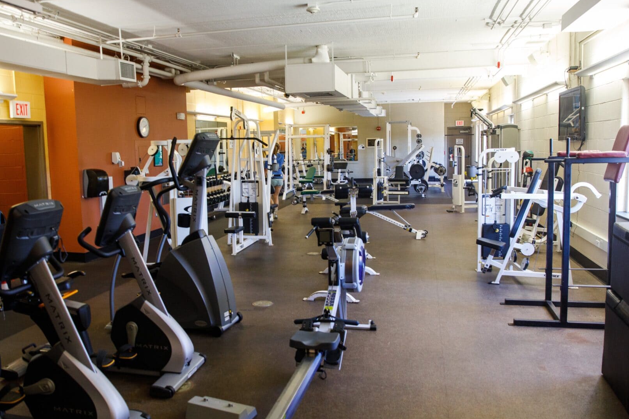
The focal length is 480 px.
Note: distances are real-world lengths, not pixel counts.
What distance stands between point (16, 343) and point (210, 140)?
228cm

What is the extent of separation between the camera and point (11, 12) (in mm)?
4883

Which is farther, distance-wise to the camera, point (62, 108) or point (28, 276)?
point (62, 108)

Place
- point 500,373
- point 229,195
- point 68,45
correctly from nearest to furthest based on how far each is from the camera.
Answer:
point 500,373 → point 68,45 → point 229,195

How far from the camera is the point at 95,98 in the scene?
664cm

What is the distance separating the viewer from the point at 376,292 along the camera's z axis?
507 cm

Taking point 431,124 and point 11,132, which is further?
point 431,124

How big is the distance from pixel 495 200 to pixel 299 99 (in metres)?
10.1

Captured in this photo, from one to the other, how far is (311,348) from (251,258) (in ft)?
13.6

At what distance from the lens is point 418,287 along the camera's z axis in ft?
17.2

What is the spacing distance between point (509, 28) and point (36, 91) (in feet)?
20.9

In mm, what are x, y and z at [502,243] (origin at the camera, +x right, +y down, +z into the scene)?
(2076, 376, 5400)

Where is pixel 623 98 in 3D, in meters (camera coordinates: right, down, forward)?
(3.27, -1.18, 5.20)

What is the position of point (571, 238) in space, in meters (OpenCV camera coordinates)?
(3.57, 0.41, 6.80)

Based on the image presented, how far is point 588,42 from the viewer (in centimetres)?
601

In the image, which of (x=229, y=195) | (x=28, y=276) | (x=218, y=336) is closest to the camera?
(x=28, y=276)

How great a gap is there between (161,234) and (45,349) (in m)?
5.83

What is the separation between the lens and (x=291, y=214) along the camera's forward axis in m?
10.8

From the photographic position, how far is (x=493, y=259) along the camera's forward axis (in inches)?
243

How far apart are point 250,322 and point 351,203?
7.26ft

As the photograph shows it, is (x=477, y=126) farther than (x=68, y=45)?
Yes

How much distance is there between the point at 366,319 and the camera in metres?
4.28

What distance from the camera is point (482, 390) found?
3034 millimetres
